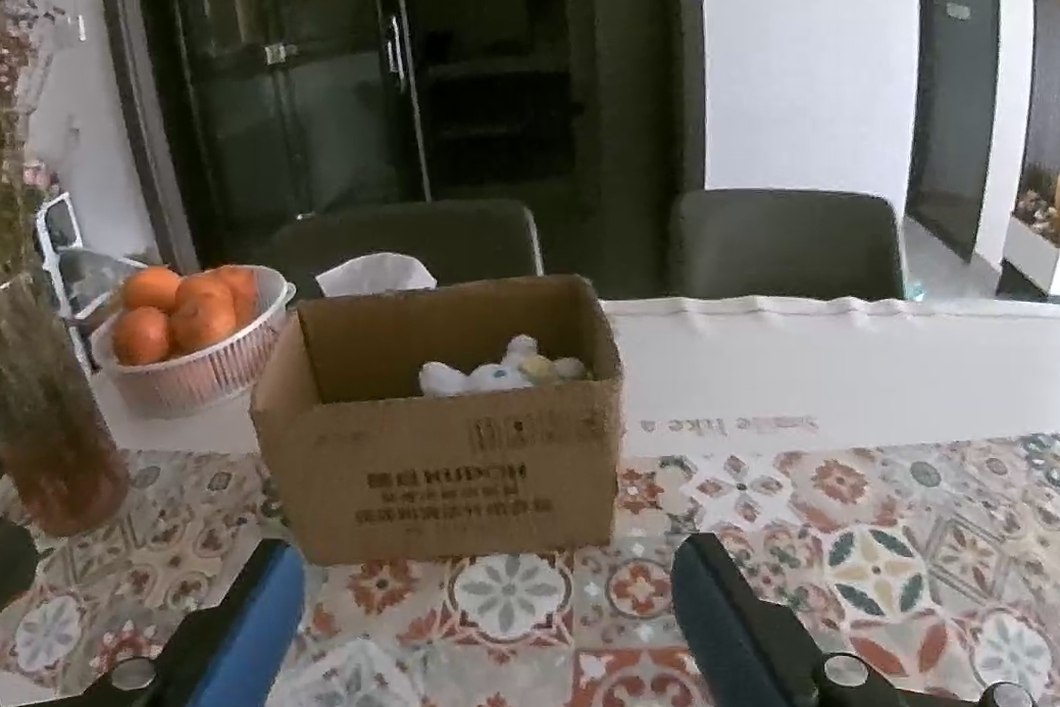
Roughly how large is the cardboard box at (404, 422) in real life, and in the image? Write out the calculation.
Real size ≈ 22.6 cm
Edges: (257, 432), (620, 408)
Size in pixels = √((620 − 257)² + (432 − 408)²) = 364 px
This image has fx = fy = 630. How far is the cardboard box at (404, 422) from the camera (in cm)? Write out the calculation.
Distance from the camera = focal length × real size / size in pixels = 630 × 22.6 / 364 = 39.1 cm
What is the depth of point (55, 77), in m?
1.42
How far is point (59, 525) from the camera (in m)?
0.49
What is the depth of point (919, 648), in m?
0.32
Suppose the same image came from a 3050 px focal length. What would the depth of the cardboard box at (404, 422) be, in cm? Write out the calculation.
Distance from the camera = focal length × real size / size in pixels = 3050 × 22.6 / 364 = 189.4 cm
